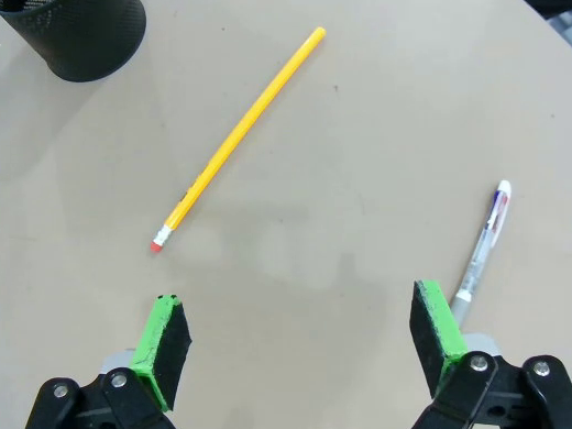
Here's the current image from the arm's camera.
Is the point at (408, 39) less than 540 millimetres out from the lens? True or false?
True.

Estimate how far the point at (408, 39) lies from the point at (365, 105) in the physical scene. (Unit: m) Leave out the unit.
0.068

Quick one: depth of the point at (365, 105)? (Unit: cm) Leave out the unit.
26.1

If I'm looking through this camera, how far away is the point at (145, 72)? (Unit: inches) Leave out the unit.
9.6

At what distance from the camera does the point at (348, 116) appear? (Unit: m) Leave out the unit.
0.259

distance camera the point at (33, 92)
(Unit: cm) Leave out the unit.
23.2

